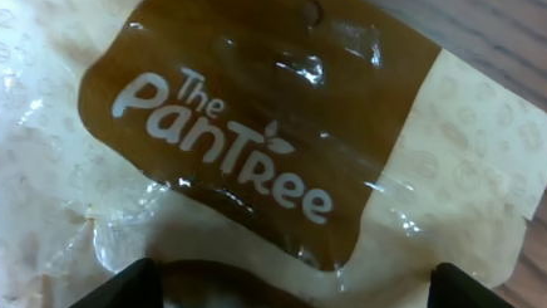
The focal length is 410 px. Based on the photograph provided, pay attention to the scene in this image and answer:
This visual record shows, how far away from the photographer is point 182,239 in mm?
104

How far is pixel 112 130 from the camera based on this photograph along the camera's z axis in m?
0.102

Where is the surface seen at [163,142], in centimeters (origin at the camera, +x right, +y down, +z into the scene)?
(-2.7, -0.3, 10.2)

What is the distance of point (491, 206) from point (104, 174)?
0.101 meters

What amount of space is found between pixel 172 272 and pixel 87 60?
0.056 metres

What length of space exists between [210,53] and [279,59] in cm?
1.7

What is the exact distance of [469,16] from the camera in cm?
10.4

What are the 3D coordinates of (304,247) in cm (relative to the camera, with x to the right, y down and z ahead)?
(0.8, 2.3, 10.3)

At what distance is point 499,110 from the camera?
4.16 inches

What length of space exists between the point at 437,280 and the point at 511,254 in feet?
0.122

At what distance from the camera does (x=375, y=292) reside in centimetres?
10.5

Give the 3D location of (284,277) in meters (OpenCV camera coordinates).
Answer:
(0.003, 0.031, 0.103)

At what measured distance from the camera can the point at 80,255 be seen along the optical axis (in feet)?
0.344

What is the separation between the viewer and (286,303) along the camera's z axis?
0.104m

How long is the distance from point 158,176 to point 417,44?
7.5cm

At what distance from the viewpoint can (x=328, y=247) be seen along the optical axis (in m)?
0.103

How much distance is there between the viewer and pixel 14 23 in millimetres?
102

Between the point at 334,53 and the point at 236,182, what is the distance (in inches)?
1.61
